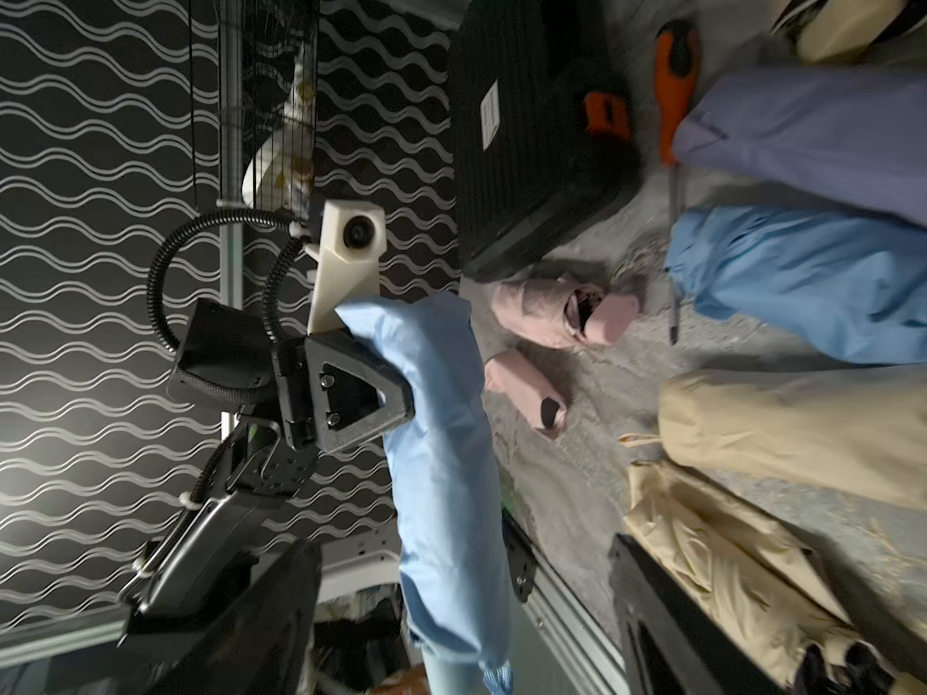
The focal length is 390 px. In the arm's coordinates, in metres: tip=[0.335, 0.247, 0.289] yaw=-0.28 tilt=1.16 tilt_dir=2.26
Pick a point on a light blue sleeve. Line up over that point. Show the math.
Light blue sleeve: at (456, 587)
Spot straight below the gripper: (866, 466)
Gap right in the picture: about -0.093 m
Gap up in the picture: about -0.055 m
Picture right, in the arm's axes = (cos(yaw), sin(yaw)) = (cos(-0.28), sin(-0.28)) = (0.961, -0.276)
Picture up, in the arm's axes = (-sin(yaw), cos(yaw)) = (0.276, 0.961)
Move = gap right * picture right + gap up * picture up = -0.093 * (0.961, -0.276) + (-0.055) * (0.276, 0.961) = (-0.105, -0.027) m
Target = tip + move = (0.335, 0.247) + (-0.105, -0.027) = (0.230, 0.220) m
Length of the move = sqrt((-0.105)^2 + (-0.027)^2) = 0.108 m
Already lined up (within 0.02 m)? 0.108 >= 0.02, so no
